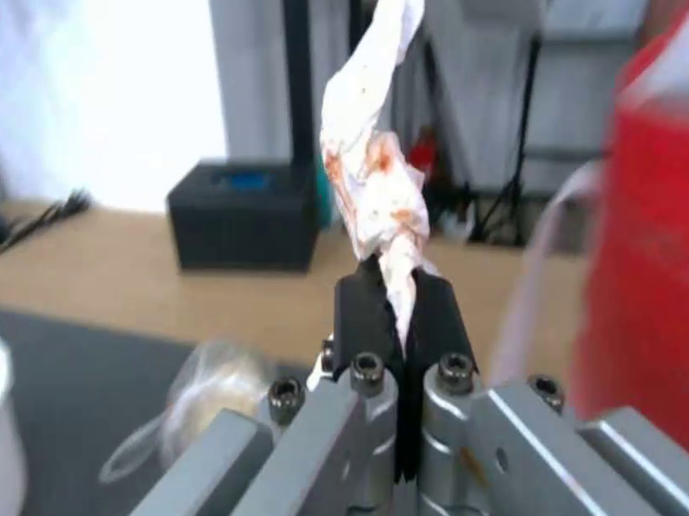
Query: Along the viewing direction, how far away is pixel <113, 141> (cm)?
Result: 76.5 cm
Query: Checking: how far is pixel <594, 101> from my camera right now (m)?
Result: 2.469 m
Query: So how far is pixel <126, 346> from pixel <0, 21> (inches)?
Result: 22.5 in
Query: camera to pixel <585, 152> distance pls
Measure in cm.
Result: 258.3 cm
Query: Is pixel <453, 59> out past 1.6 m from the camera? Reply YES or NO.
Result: YES
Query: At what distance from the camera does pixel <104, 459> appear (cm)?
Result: 37.6 cm
